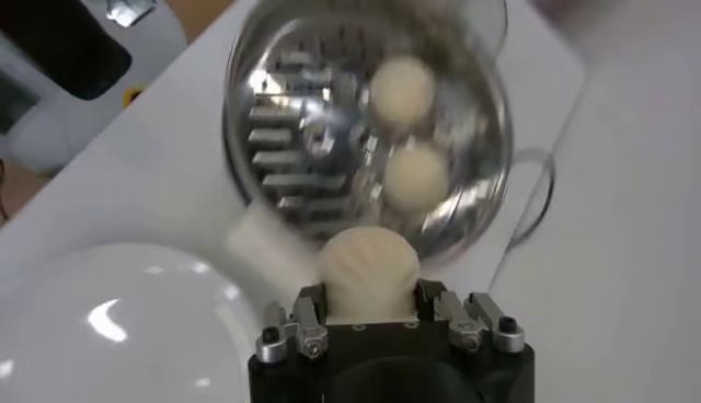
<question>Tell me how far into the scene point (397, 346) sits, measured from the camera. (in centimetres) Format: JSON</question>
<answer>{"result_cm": 15.2}</answer>
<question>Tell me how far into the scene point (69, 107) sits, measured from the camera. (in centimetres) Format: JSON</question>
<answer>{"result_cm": 84.5}</answer>
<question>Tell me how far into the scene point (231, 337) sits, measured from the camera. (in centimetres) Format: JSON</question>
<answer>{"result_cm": 46.1}</answer>
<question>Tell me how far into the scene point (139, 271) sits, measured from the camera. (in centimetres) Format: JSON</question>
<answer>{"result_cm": 42.6}</answer>
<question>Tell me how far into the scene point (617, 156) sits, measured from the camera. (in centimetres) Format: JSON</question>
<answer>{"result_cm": 58.3}</answer>
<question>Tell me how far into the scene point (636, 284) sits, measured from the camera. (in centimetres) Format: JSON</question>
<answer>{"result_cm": 51.4}</answer>
